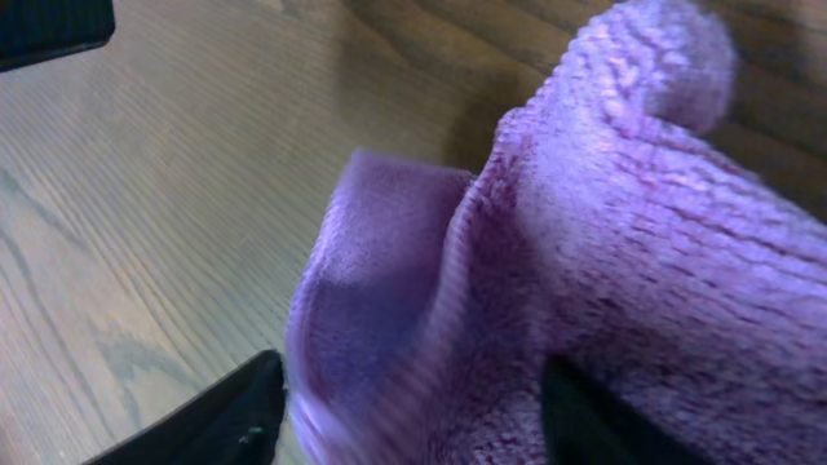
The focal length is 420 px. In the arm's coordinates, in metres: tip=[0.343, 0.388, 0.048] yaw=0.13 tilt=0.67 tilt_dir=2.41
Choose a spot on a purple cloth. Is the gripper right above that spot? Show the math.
Purple cloth: at (449, 275)
Where the gripper would land: (408, 384)
Gap right in the picture: about 0.006 m
Gap up in the picture: about 0.025 m
Picture right, in the arm's axes = (cos(yaw), sin(yaw)) = (cos(0.13), sin(0.13)) = (0.992, 0.130)
Picture up, in the arm's axes = (-sin(yaw), cos(yaw)) = (-0.130, 0.992)
Move = gap right * picture right + gap up * picture up = 0.006 * (0.992, 0.130) + 0.025 * (-0.130, 0.992) = (0.003, 0.026) m
Target = tip + move = (0.343, 0.388) + (0.003, 0.026) = (0.346, 0.414) m
Length of the move = sqrt(0.003^2 + 0.026^2) = 0.026 m
Lined up (within 0.02 m)? 0.026 >= 0.02, so no
